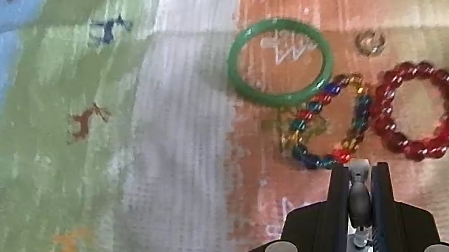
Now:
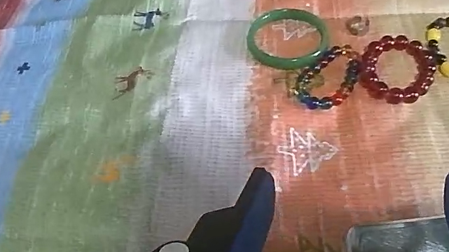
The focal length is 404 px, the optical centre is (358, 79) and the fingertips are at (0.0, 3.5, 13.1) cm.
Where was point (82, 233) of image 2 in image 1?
out of view
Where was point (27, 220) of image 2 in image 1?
out of view
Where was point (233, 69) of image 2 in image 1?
[210, 107]
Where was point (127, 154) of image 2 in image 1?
[84, 227]
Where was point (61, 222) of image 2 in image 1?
out of view
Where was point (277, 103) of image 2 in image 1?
[265, 161]
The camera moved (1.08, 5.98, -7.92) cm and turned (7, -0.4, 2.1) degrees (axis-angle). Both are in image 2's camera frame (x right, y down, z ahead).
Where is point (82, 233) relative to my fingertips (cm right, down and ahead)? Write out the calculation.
Same point in image 1: out of view, so can't triangulate
Depth: about 20.0 cm
Right of the camera: about -17.6 cm
Down from the camera: about 9.8 cm
From the fingertips = (right, down, depth) - fingertips = (-17.6, 9.8, 20.0) - (0.0, 3.5, 13.1) = (-17.6, 6.3, 6.9) cm
Would the fingertips close on that exact spot? no
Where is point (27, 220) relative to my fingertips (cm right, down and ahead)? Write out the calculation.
Same point in image 1: out of view, so can't triangulate
Depth: about 19.5 cm
Right of the camera: about -22.9 cm
Down from the camera: about 9.8 cm
From the fingertips = (right, down, depth) - fingertips = (-22.9, 9.8, 19.5) - (0.0, 3.5, 13.1) = (-22.9, 6.3, 6.4) cm
Would the fingertips close on that exact spot? no
